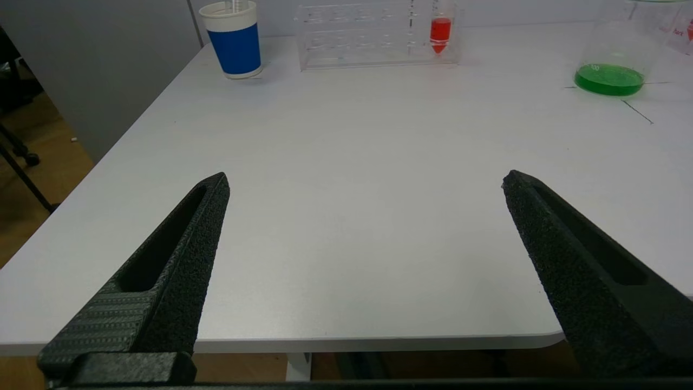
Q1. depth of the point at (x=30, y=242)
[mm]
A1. The point at (x=30, y=242) sits about 309 mm away.

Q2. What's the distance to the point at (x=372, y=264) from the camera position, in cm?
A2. The camera is 26.8 cm from the point at (x=372, y=264).

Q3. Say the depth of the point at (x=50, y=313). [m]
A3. I'd estimate 0.251 m.

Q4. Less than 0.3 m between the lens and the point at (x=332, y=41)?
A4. no

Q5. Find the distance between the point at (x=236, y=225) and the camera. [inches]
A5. The camera is 12.2 in from the point at (x=236, y=225).

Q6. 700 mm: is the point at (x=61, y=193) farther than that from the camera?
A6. yes

